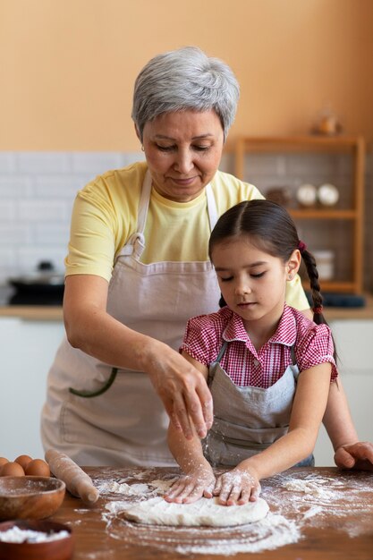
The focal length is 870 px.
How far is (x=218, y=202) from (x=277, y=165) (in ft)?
6.28

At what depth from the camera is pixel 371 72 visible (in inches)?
150

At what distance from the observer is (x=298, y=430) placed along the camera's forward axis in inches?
63.7

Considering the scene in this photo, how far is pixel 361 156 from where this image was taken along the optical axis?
368 centimetres

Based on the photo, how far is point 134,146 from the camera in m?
3.84

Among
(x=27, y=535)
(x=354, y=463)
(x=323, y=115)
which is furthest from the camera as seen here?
(x=323, y=115)

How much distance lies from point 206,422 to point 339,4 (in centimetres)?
281

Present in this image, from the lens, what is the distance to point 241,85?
3.79 metres

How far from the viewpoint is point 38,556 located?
3.68 ft

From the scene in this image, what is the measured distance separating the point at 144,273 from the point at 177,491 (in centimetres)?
63

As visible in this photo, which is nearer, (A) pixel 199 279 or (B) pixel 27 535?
(B) pixel 27 535

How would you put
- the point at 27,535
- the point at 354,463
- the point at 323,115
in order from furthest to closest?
the point at 323,115 → the point at 354,463 → the point at 27,535

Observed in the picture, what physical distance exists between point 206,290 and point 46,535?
897 mm

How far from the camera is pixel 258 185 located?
12.7 ft

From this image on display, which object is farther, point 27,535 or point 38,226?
point 38,226

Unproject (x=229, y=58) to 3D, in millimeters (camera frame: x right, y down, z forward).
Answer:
(186, -960, 3775)

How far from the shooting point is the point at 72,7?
377cm

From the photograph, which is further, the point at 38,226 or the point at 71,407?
the point at 38,226

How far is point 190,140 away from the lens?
5.73ft

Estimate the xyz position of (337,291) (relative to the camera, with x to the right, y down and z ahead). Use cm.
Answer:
(65, 5, 372)

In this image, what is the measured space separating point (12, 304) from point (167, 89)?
191 centimetres

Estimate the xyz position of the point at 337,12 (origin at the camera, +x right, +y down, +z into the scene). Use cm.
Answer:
(65, -115, 376)

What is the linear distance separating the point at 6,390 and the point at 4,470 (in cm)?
191
